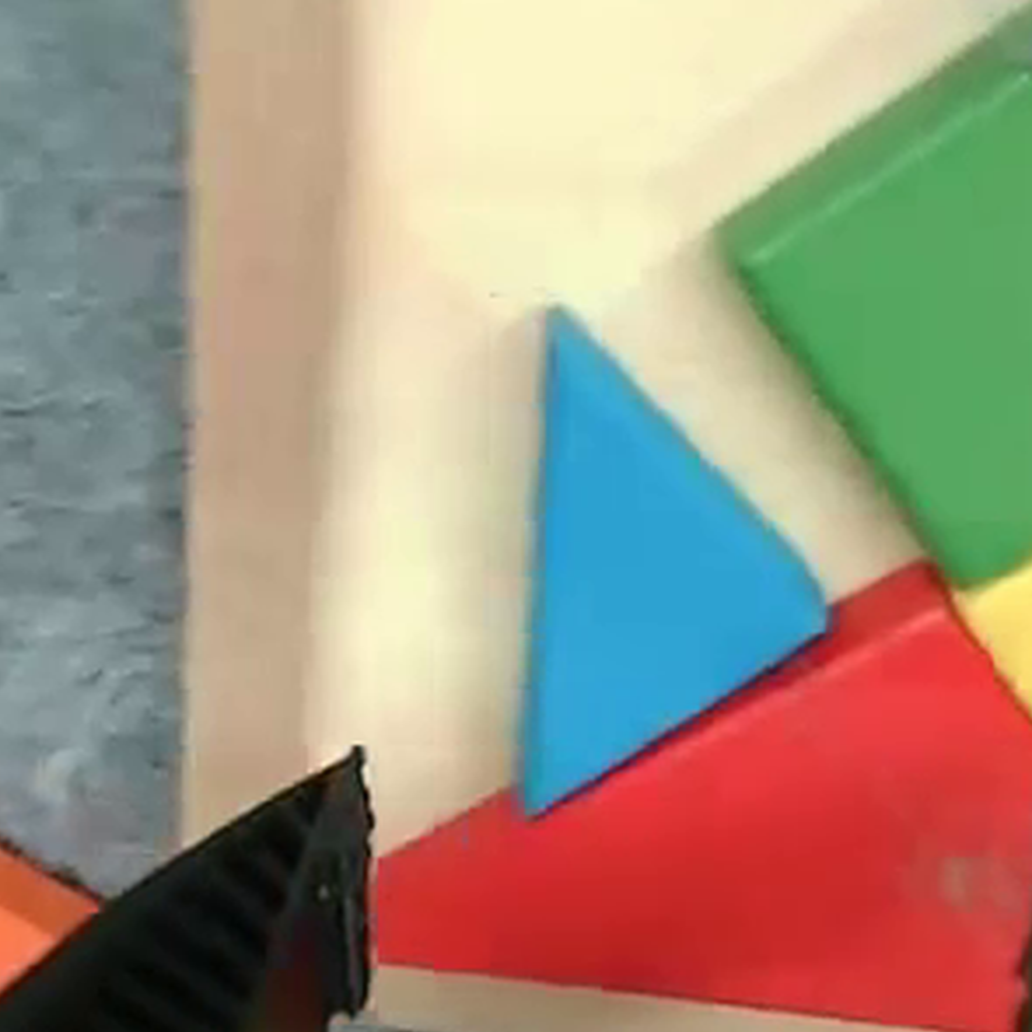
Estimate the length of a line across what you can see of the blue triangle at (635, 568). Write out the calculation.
Physical size ≈ 2.4 cm
Edge pixels: (533, 562), (816, 579)
Apparent size = √((816 − 533)² + (579 − 562)²) = 284 px
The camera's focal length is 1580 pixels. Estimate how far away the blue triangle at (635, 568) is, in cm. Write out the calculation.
Distance from the camera = focal length × physical size / apparent size = 1580 × 2.4 / 284 = 13.4 cm
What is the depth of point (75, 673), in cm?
14.9
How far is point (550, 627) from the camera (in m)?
0.134
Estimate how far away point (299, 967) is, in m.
0.112
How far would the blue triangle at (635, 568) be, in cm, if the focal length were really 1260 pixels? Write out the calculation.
Distance from the camera = focal length × physical size / apparent size = 1260 × 2.4 / 284 = 10.6 cm
